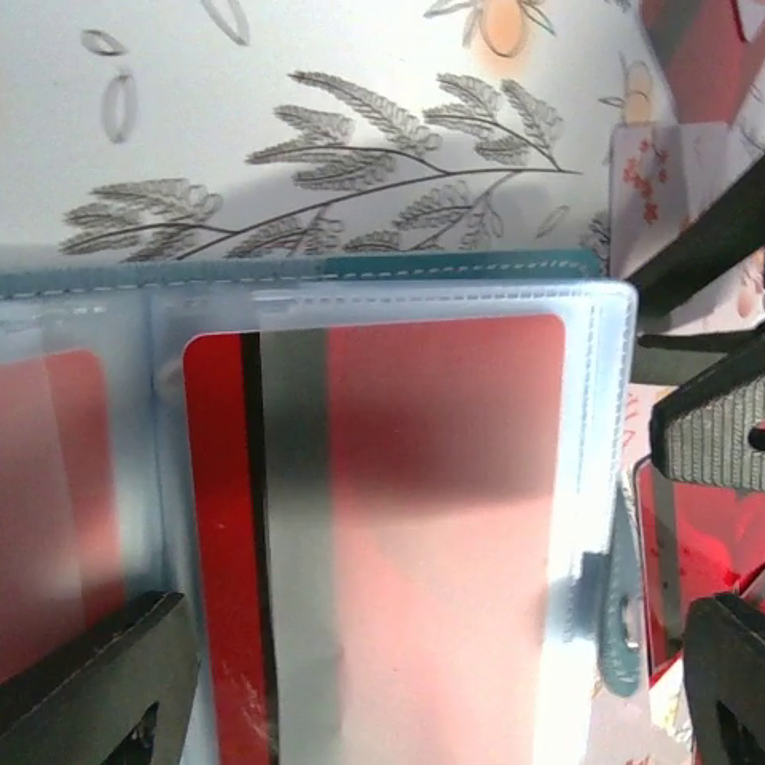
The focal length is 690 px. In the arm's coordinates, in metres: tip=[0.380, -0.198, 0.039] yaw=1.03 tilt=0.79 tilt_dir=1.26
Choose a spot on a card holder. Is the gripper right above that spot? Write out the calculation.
Card holder: at (0, 455)
Where the gripper would land: (378, 590)
Error right in the picture: about -0.043 m
Error up in the picture: about 0.031 m
Picture right, in the arm's axes = (cos(yaw), sin(yaw)) = (cos(1.03), sin(1.03)) = (0.515, 0.857)
Picture up, in the arm's axes = (-sin(yaw), cos(yaw)) = (-0.857, 0.515)
Move = error right * picture right + error up * picture up = -0.043 * (0.515, 0.857) + 0.031 * (-0.857, 0.515) = (-0.049, -0.021) m
New position = tip + move = (0.380, -0.198) + (-0.049, -0.021) = (0.331, -0.219) m
Length of the move = sqrt((-0.049)^2 + (-0.021)^2) = 0.053 m
Lined up (within 0.02 m)? 0.053 >= 0.02, so no
